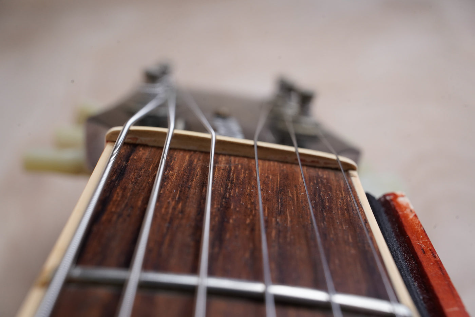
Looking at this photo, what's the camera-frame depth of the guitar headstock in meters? approximately 0.095 m
